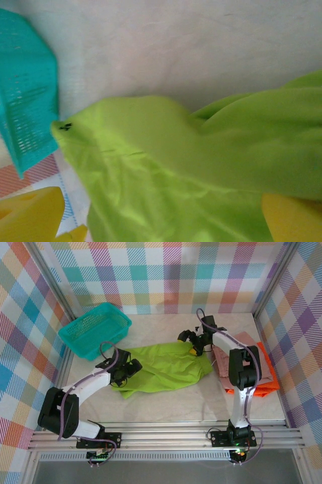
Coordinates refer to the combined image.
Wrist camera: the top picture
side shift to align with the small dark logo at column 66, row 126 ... 0.181m left.
